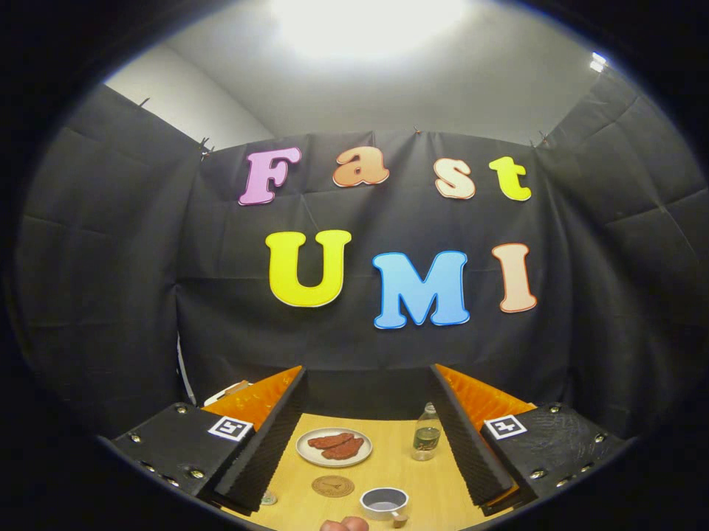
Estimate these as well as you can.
The depth at the spot at <245, 115> is 1668 millimeters.
Along the camera's viewing axis, the white plate at <334, 446> is 464 millimeters out.
The depth of the spot at <459, 186> is 860 millimeters.
As the crow flies, the spot at <258, 335> to the white plate at <334, 446> is 516 millimeters.
In this image, the depth of the spot at <196, 360> is roughly 803 millimeters.
Straight-line distance, the spot at <439, 216> to the spot at <196, 360>: 1204 millimeters.
The distance between the lens and the spot at <258, 335> is 805 millimeters.
